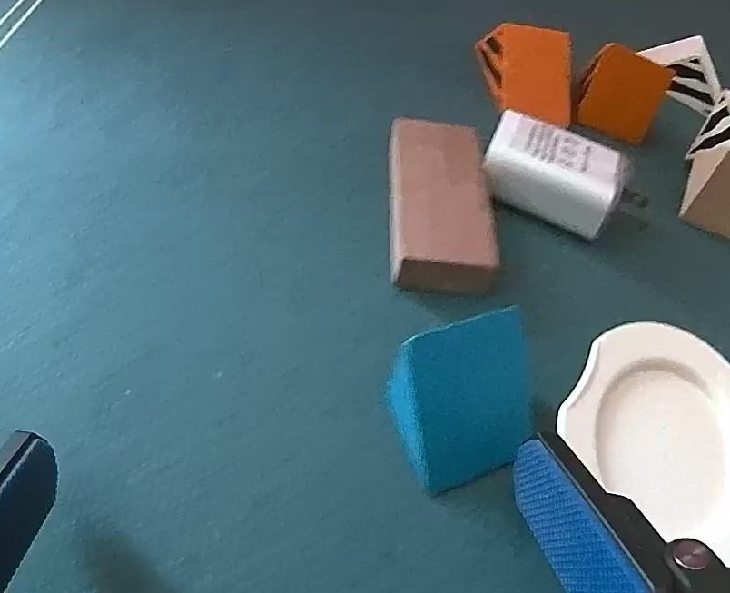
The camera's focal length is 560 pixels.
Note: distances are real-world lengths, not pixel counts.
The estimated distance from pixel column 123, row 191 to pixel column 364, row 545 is 0.128 metres.
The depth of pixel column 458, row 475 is 0.122 metres.
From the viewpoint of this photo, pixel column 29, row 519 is 0.088 metres away.
